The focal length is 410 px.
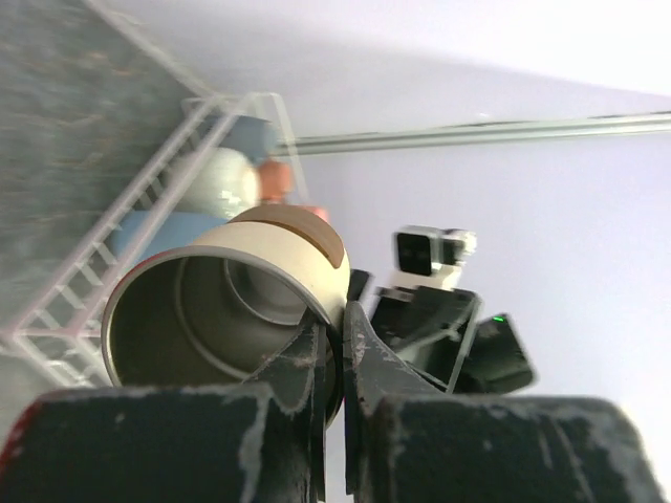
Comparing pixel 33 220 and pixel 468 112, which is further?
pixel 468 112

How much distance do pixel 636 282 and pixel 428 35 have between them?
628 mm

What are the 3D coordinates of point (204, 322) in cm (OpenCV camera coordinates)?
(-5.6, 2.9, 16.6)

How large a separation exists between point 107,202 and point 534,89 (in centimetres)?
66.0

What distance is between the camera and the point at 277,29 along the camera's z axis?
0.478 meters

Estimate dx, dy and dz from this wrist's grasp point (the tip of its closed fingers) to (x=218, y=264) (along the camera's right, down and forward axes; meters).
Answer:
(-0.049, -0.013, 0.021)

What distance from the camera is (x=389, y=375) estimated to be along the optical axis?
0.080 metres

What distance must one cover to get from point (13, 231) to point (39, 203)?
0.034 meters

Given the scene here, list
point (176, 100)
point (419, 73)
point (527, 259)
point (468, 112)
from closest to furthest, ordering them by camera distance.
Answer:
point (176, 100)
point (419, 73)
point (468, 112)
point (527, 259)

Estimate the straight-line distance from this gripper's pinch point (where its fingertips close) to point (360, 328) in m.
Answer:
0.038

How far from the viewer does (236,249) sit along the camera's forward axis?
0.119 meters

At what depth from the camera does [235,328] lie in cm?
17.3

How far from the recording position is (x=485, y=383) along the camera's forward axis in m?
0.386

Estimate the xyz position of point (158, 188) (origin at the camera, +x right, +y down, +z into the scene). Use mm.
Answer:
(-221, -76, 492)

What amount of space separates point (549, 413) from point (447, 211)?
0.859 metres

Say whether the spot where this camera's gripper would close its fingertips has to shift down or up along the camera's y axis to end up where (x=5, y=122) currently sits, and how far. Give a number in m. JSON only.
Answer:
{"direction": "up", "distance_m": 0.125}

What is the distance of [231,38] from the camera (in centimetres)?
49.1

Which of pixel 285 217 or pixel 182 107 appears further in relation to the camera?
pixel 182 107

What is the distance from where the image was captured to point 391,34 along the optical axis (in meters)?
0.502

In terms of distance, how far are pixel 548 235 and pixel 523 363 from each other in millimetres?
517

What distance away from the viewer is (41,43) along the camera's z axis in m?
0.363

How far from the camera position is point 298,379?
0.078 meters

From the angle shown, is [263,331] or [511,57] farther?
[511,57]

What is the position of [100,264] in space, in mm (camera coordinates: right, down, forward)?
(-254, 14, 426)

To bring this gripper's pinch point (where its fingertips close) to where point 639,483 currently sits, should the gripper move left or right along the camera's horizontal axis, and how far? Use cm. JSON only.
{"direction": "right", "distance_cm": 2.4}

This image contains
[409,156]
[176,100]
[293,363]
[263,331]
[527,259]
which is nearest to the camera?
[293,363]

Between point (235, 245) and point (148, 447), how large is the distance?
9.4 centimetres
